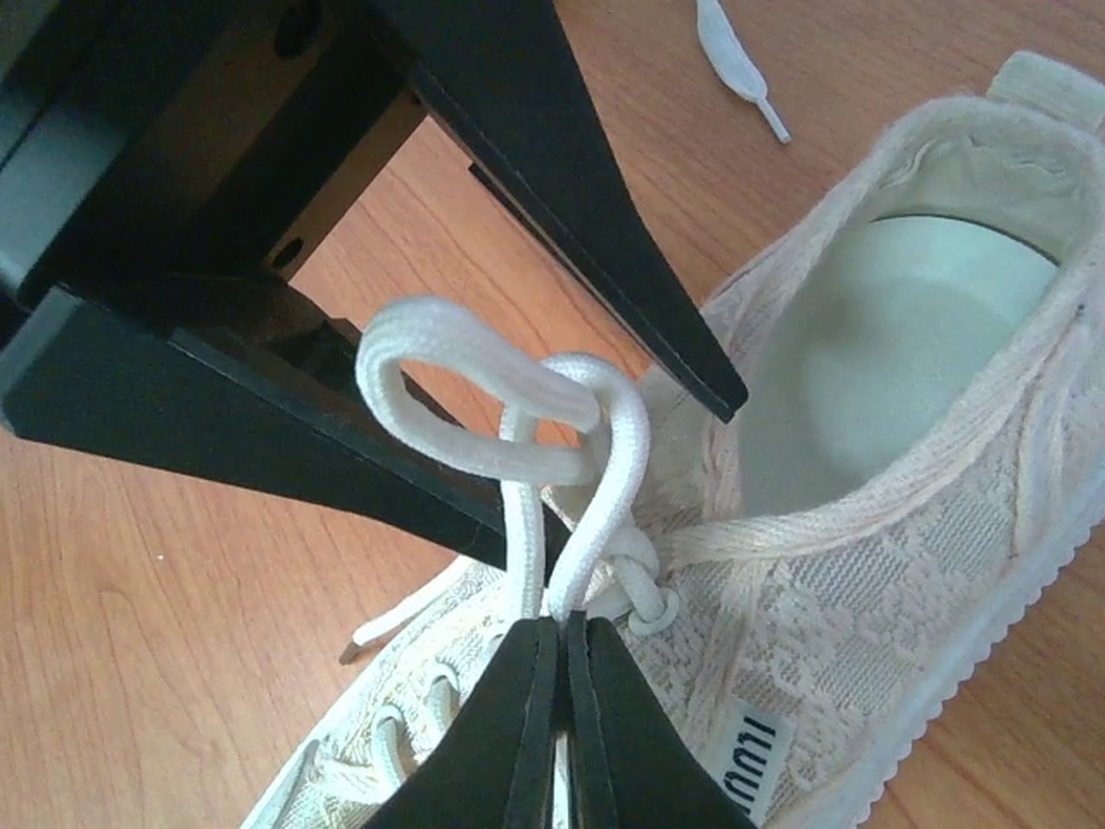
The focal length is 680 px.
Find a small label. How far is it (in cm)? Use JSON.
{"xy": [753, 743], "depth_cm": 10.4}
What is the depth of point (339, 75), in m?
0.09
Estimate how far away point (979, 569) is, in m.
0.10
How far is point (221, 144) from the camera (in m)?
0.08
